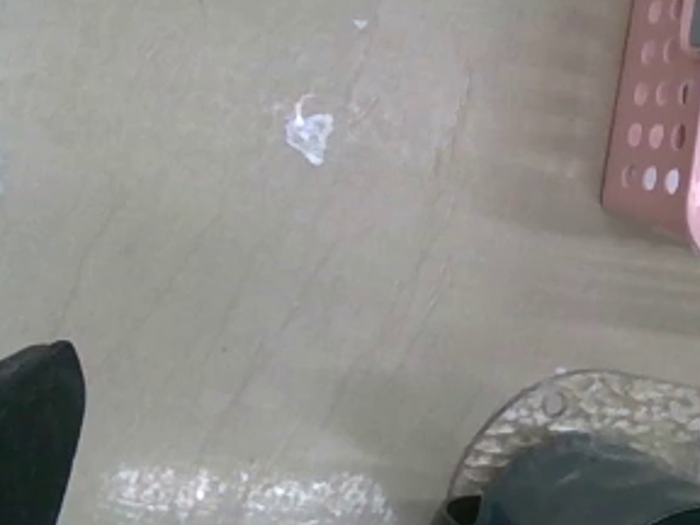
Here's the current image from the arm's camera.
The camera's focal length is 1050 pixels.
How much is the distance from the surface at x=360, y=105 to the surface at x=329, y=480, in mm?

132 millimetres

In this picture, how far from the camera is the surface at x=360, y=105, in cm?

36.0 centimetres

